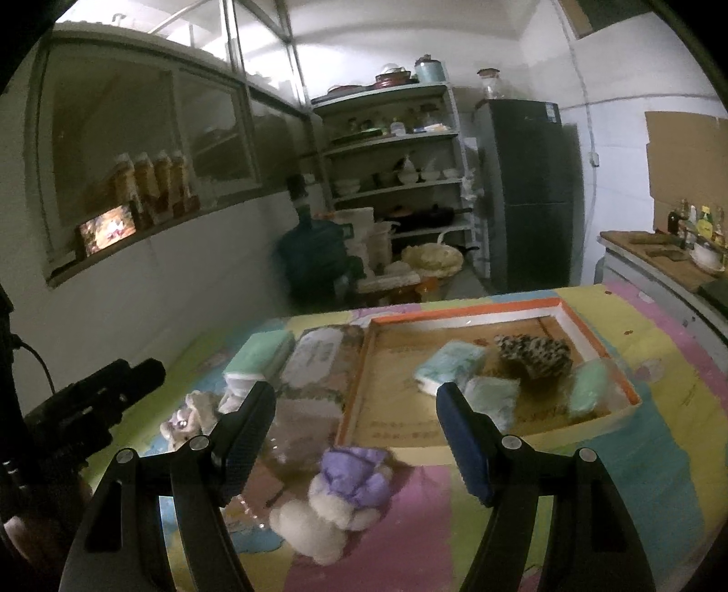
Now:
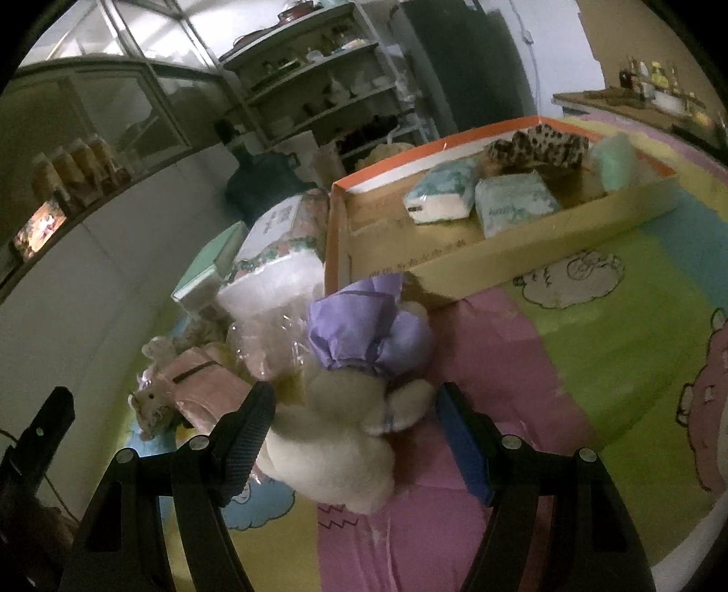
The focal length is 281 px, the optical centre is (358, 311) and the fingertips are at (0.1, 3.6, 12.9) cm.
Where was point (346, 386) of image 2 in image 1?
[333, 504]
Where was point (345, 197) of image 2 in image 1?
[377, 332]
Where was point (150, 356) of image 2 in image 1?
[191, 406]
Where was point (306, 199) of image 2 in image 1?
[345, 342]
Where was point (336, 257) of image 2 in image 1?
[352, 405]
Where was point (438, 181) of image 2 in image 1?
[443, 370]
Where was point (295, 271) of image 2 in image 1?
[323, 410]
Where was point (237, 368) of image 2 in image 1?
[266, 455]
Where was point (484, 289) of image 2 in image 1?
[437, 465]
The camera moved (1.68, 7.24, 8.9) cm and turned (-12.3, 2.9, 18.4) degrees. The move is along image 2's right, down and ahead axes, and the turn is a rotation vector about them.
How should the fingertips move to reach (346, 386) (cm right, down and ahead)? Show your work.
Same point in image 1: (333, 504)
Lens distortion: too large to triangulate
Depth ≈ 10.4 cm
Right of the camera = (x - centre x) · depth / focal length = (346 - 358) · 10.4 / 281 = -0.4 cm
Down from the camera = (y - centre y) · depth / focal length = (386 - 311) · 10.4 / 281 = 2.8 cm
From the fingertips = (right, down, depth) - fingertips = (-0.4, 2.8, 10.4) - (0.1, 3.6, 12.9) = (-0.5, -0.8, -2.5) cm
Between the fingers? maybe
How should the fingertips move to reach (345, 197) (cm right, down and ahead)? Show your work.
Same point in image 1: (377, 332)
Lens distortion: too large to triangulate
Depth ≈ 31.9 cm
Right of the camera ≈ -1.5 cm
Down from the camera ≈ -13.6 cm
From the fingertips = (right, down, depth) - fingertips = (-1.5, -13.6, 31.9) - (0.1, 3.6, 12.9) = (-1.6, -17.2, 19.0) cm
Between the fingers? no
